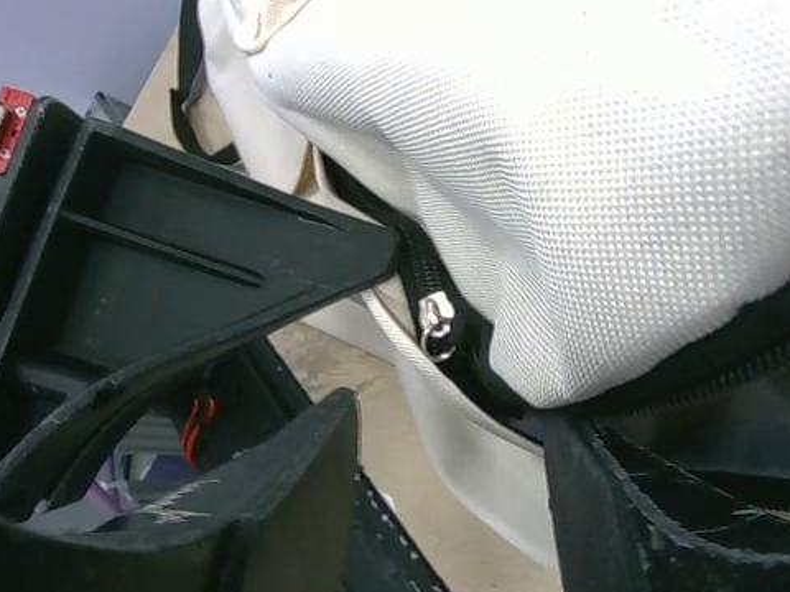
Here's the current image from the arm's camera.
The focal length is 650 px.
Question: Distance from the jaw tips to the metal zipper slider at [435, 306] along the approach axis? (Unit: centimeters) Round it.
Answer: Estimated 2 centimeters.

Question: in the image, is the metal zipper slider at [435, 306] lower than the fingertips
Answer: No.

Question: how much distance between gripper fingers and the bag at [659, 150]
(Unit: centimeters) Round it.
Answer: I'd put it at 8 centimeters.

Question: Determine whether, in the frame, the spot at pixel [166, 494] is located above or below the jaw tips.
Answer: The spot at pixel [166, 494] appears below the jaw tips in the frame.

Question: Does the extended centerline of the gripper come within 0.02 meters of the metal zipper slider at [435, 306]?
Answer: yes

